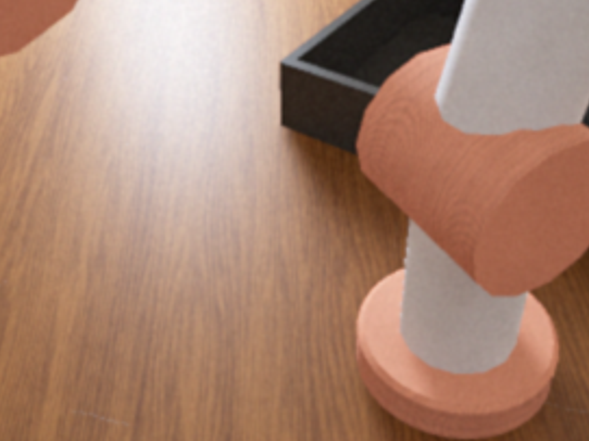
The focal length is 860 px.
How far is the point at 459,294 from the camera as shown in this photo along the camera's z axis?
1.769ft

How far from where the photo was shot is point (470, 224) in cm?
46.2

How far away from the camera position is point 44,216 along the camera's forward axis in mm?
764

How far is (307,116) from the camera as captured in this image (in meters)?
0.835

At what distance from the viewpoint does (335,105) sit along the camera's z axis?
2.643ft
